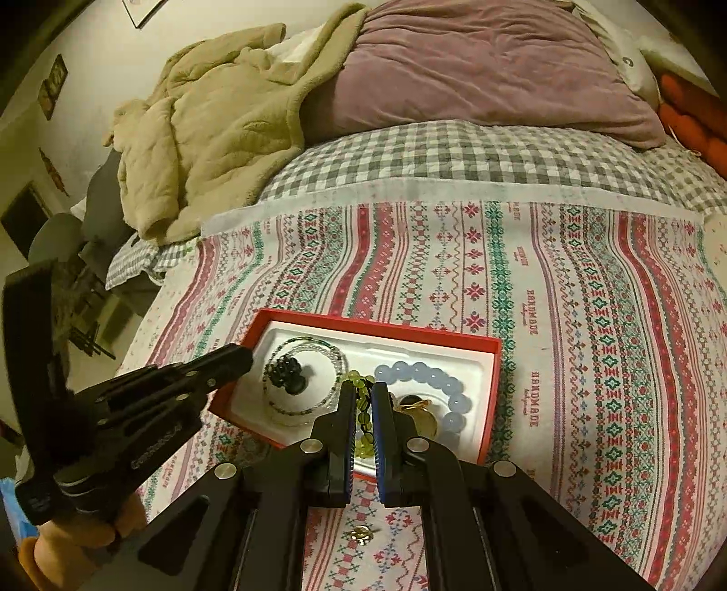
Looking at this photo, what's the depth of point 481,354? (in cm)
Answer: That's 15.7 centimetres.
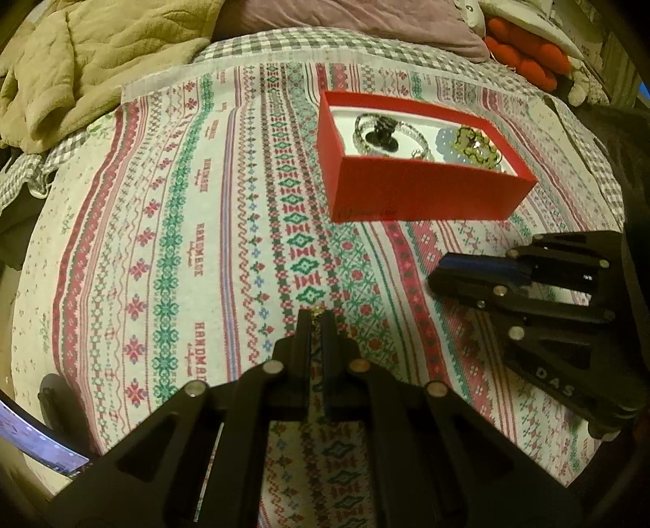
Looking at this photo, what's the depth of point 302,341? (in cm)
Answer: That's 9.3 centimetres.
